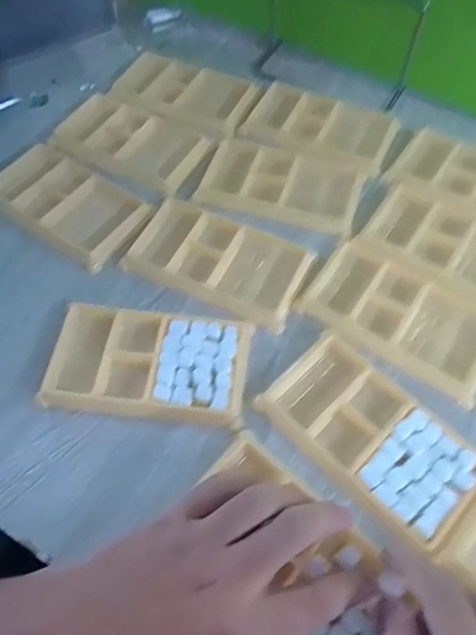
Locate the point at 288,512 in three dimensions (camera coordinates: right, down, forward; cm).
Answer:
(2.5, 9.6, 23.0)

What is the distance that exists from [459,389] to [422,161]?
0.687ft

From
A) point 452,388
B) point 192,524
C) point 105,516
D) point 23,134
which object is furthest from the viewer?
point 23,134

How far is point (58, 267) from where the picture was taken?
35.6 cm

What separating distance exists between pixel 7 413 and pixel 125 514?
0.346ft

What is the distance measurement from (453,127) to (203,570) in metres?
0.431

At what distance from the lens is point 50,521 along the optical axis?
0.901ft

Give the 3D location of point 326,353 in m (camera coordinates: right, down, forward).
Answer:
(0.062, 0.025, 0.324)

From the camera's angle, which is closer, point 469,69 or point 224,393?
point 224,393

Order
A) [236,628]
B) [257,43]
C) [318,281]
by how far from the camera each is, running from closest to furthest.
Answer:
[236,628]
[318,281]
[257,43]

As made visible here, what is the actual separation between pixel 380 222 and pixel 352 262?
48mm

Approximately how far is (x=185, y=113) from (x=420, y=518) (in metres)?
0.380

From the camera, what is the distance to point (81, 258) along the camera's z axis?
35.9cm

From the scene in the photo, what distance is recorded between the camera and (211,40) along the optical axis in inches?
19.71

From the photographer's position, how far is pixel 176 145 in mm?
417

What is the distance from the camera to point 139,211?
373mm

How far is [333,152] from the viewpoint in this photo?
416 mm

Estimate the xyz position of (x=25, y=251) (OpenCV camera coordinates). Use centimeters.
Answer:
(-16.5, -5.1, 36.2)

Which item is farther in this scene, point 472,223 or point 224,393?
point 472,223

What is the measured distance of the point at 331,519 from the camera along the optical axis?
0.241 metres

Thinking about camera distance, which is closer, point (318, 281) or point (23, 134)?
point (318, 281)

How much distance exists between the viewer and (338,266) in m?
0.359

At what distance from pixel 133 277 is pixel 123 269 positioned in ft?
0.037
